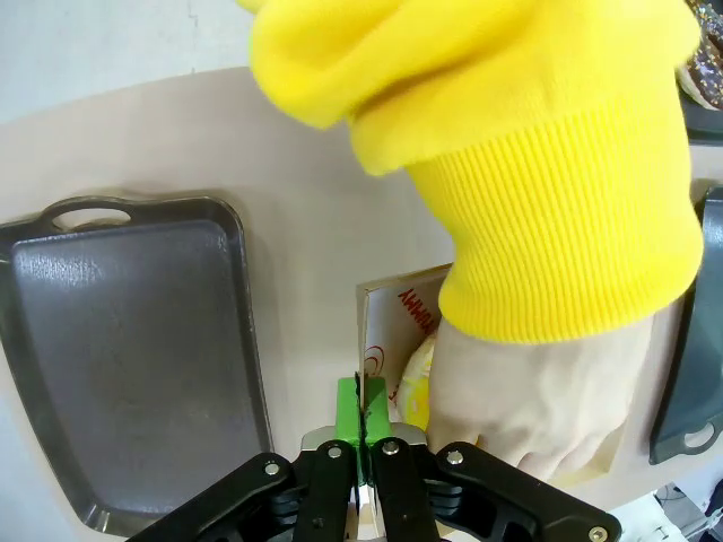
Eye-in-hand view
Looking at this photo, what's the depth of the spot at pixel (497,369)?
[A] 260 mm
[B] 126 mm
[C] 88 mm
[D] 181 mm
Answer:
[B] 126 mm
Guess how far the donut at (415,378) is from the lens.
[A] 81 mm
[B] 146 mm
Answer:
[B] 146 mm
Tell me the distance from the camera to the spot at pixel (258,133).
[A] 308 mm
[B] 649 mm
Answer:
[A] 308 mm
For this image, determine the depth of the spot at pixel (573,184).
[A] 196 mm
[B] 290 mm
[C] 132 mm
[D] 89 mm
Answer:
[D] 89 mm
Checking: how far is the spot at pixel (338,355) from my camera right now?
[A] 360 mm
[B] 205 mm
Answer:
[A] 360 mm
Guess how far the spot at pixel (92,291) is from the lens.
[A] 202 mm
[B] 323 mm
Answer:
[B] 323 mm
